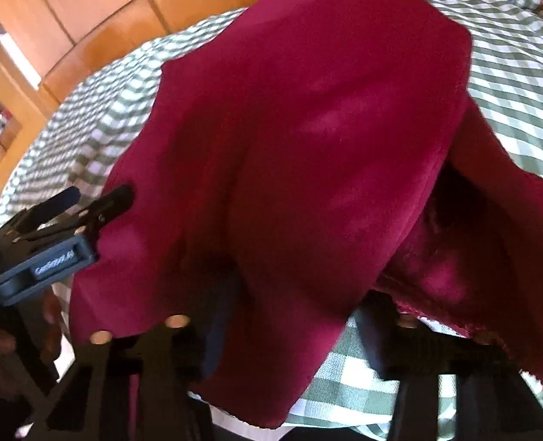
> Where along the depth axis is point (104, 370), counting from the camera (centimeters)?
5.2 cm
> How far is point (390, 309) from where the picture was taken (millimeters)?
77 mm
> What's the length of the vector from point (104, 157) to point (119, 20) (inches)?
19.4 in
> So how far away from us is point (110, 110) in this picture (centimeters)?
33.5 cm
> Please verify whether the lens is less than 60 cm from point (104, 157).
yes
